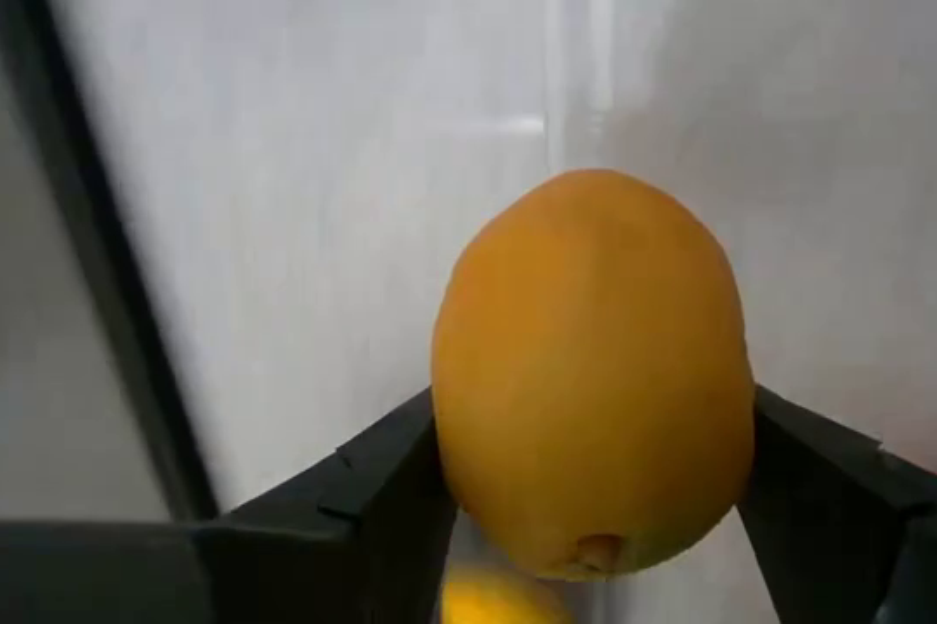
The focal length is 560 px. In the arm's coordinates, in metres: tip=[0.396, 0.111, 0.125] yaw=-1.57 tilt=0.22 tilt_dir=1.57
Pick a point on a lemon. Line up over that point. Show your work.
Lemon: pixel (592, 375)
Where the gripper would land: (592, 415)
Error right in the image: about 0.003 m
Error up in the image: about 0.022 m
Image right, in the arm's axes = (cos(yaw), sin(yaw)) = (cos(-1.57), sin(-1.57)) = (0.001, -1.000)
Image up, in the arm's axes = (-sin(yaw), cos(yaw)) = (1.000, 0.001)
Move = error right * image right + error up * image up = 0.003 * (0.001, -1.000) + 0.022 * (1.000, 0.001) = (0.022, -0.003) m
Target = tip + move = (0.396, 0.111) + (0.022, -0.003) = (0.418, 0.108) m
Distance to move = sqrt(0.022^2 + (-0.003)^2) = 0.022 m
Already lined up (within 0.02 m)? 0.022 >= 0.02, so no
